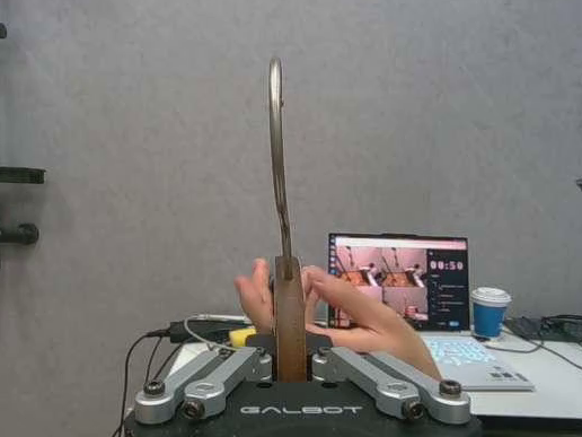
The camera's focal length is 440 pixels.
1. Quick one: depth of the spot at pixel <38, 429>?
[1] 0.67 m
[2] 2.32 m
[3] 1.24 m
[3] 1.24 m
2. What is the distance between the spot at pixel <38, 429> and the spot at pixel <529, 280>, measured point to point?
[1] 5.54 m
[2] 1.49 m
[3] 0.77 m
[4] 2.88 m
[2] 1.49 m
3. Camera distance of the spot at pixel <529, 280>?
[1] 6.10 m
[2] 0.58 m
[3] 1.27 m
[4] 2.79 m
[3] 1.27 m
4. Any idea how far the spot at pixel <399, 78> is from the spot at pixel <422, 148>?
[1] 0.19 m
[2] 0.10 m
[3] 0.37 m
[1] 0.19 m
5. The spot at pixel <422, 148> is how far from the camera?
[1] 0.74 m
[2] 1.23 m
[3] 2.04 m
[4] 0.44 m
[2] 1.23 m
